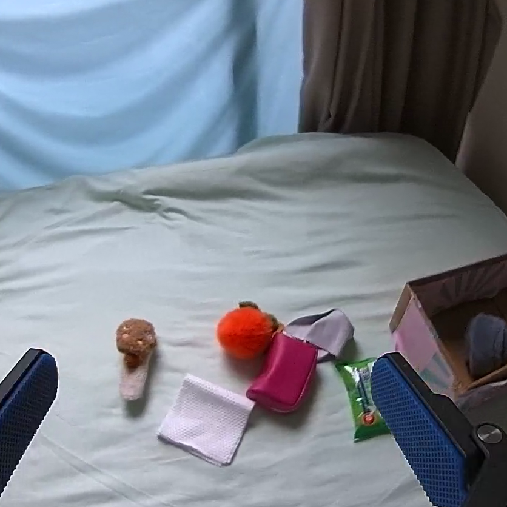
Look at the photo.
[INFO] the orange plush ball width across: 73 mm
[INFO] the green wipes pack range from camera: 462 mm
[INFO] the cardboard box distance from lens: 502 mm
